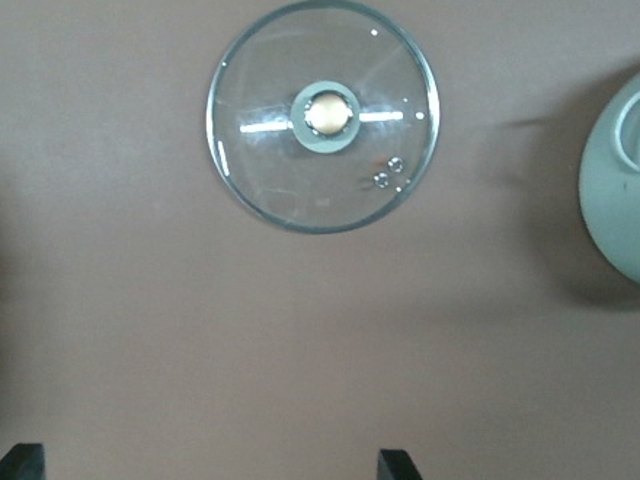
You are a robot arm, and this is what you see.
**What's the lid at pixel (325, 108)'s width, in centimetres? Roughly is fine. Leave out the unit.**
24

